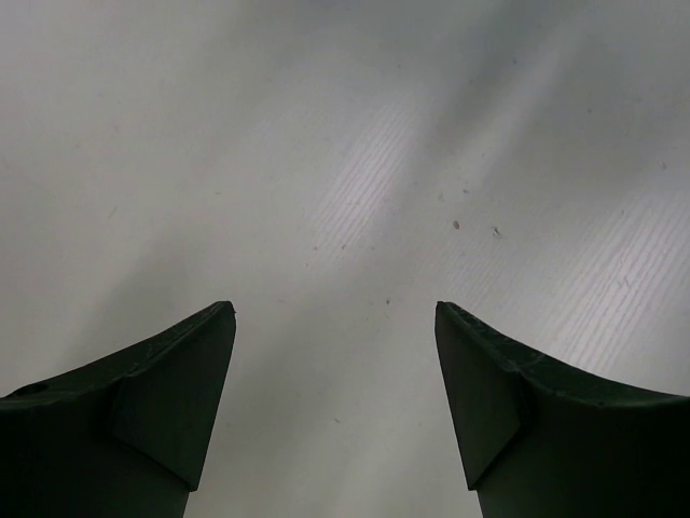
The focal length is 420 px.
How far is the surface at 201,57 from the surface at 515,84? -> around 24.1 centimeters
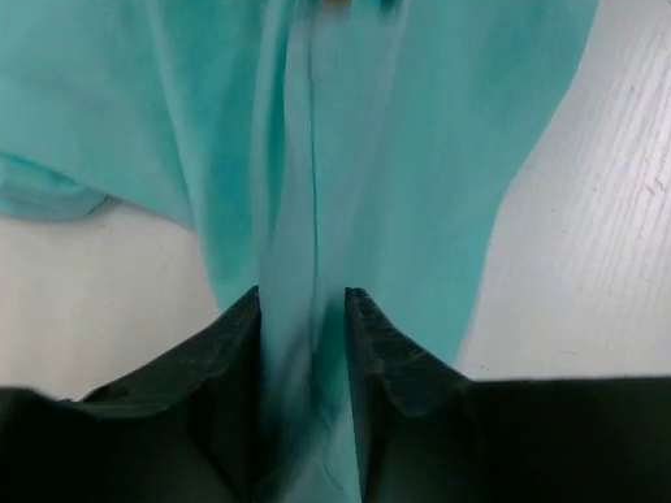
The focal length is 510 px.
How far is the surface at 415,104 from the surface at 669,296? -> around 15.1 centimeters
